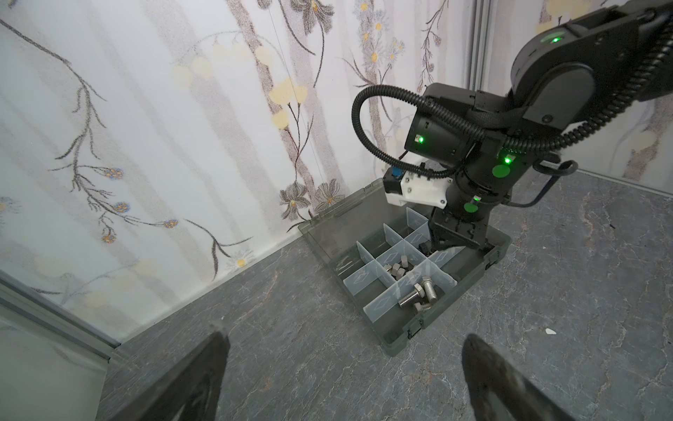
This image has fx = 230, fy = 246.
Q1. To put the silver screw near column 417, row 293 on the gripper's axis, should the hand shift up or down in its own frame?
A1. down

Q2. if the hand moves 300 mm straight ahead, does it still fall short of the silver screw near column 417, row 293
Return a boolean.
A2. false

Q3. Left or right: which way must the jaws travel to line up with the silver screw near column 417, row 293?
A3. right

